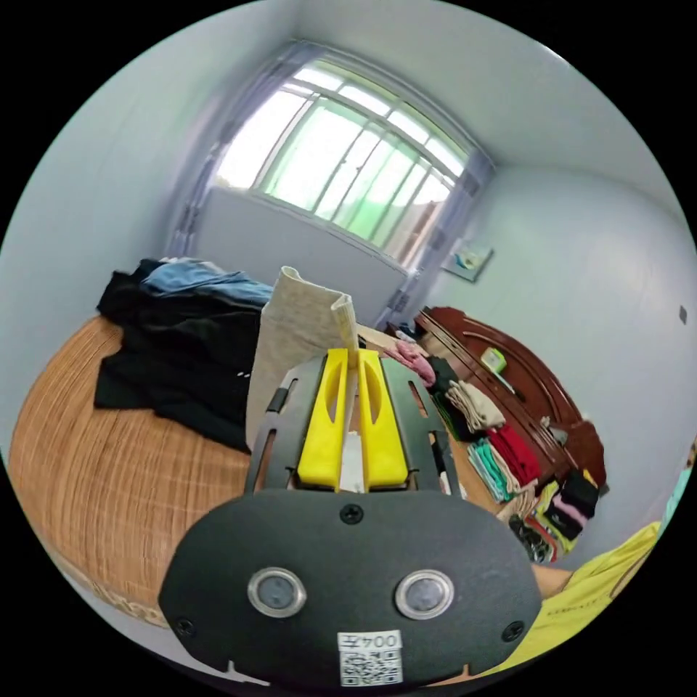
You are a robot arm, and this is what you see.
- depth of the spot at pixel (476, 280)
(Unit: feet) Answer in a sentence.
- The camera is 7.5 feet from the spot at pixel (476, 280).
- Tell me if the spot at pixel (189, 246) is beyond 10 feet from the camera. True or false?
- False.
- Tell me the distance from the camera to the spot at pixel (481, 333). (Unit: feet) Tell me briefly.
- Roughly 6.7 feet.
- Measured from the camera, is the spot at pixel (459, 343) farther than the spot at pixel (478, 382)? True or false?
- True.
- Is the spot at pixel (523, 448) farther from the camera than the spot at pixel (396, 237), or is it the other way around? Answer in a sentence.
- The spot at pixel (396, 237) lies farther out.
